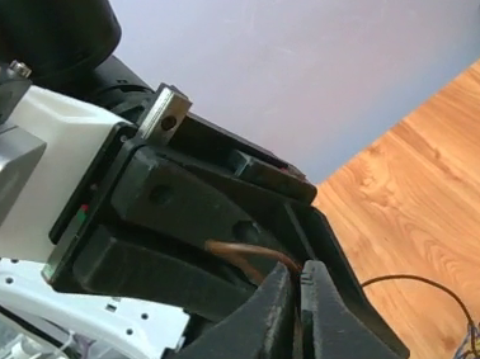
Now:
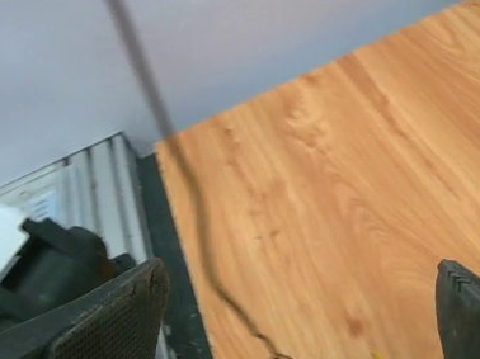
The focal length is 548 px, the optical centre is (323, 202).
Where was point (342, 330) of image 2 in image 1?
[439, 347]
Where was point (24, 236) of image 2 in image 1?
[187, 316]
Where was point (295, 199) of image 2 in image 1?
[380, 251]
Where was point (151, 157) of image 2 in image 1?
hidden
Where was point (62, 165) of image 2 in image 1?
hidden
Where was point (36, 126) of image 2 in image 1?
hidden
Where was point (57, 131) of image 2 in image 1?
hidden
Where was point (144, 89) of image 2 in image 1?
hidden
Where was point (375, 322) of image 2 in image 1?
[464, 336]
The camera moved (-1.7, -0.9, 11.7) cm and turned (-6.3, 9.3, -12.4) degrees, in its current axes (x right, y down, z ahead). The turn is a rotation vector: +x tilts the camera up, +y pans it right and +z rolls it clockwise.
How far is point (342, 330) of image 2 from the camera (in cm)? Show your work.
Same point in image 1: (439, 347)
Lens distortion: small
Without the rotation = (439, 347) rotated by (6.3, -9.3, 12.4) degrees = (321, 294)
Shift in y = 294 - 330 = -36 px
Pixels from centre = 294 - 202 = 92 px
Depth = (focal length * move down - pixels from centre * move ahead) / shift = (548 * (-0.9) - 92 * 11.7) / (-36) = (-493.2 - 1076.4) / (-36) = -1569.6 / (-36) = 43.6 cm
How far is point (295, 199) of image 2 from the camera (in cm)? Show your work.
Same point in image 1: (380, 251)
Lens distortion: small
Without the rotation = (380, 251) rotated by (6.3, -9.3, 12.4) degrees = (286, 192)
Shift in x = 286 - 295 = -9 px, too small to triangulate
Depth ~ 54.2 cm
